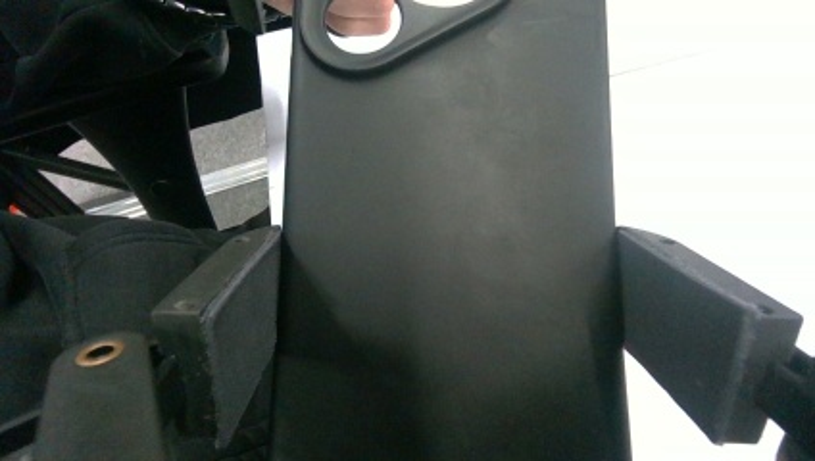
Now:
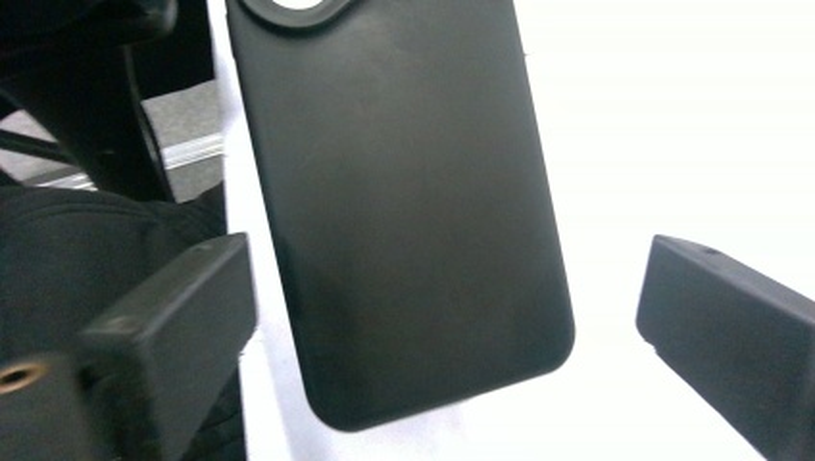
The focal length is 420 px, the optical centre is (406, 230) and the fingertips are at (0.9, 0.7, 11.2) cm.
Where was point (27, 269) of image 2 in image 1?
[101, 294]
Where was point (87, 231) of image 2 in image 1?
[150, 258]
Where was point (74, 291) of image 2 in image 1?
[137, 314]
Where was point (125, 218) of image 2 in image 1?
[180, 245]
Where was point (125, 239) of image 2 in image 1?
[181, 265]
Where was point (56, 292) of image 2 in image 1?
[124, 316]
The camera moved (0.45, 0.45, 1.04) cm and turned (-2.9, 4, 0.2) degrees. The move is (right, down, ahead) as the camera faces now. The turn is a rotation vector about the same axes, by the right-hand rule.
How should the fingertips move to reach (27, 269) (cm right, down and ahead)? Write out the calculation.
Match in image 1: (101, 294)
Lens distortion: small
Without the rotation = (101, 294) rotated by (2.9, -4, -0.2) degrees = (56, 277)
Parallax in x = 56 - 27 = 29 px
Pixels from centre = 56 - 406 = -350 px
Depth = (focal length * move right - pixels from centre * move ahead) / parallax = (420 * 0.45 - (-350) * 1.04) / 29 = (189 - (-364)) / 29 = 553 / 29 = 19.1 cm
Right of the camera ~ -17.4 cm
Down from the camera ~ 1.8 cm
From the fingertips = (right, down, depth) - fingertips = (-17.4, 1.8, 19.1) - (0.9, 0.7, 11.2) = (-18.3, 1.1, 7.9) cm
If I closed now, would that point be between the fingertips? no
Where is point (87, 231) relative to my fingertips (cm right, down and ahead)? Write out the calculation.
Match in image 1: (150, 258)
Lens distortion: small
Without the rotation = (150, 258) rotated by (2.9, -4, -0.2) degrees = (109, 238)
Parallax in x = 109 - 87 = 22 px
Pixels from centre = 109 - 406 = -297 px
Depth = (focal length * move right - pixels from centre * move ahead) / parallax = (420 * 0.45 - (-297) * 1.04) / 22 = (189 - (-308.88)) / 22 = 497.88 / 22 = 22.6 cm
Right of the camera ~ -17.4 cm
Down from the camera ~ 0.1 cm
From the fingertips = (right, down, depth) - fingertips = (-17.4, 0.1, 22.6) - (0.9, 0.7, 11.2) = (-18.3, -0.6, 11.4) cm
If I closed now, would that point be between the fingertips? no
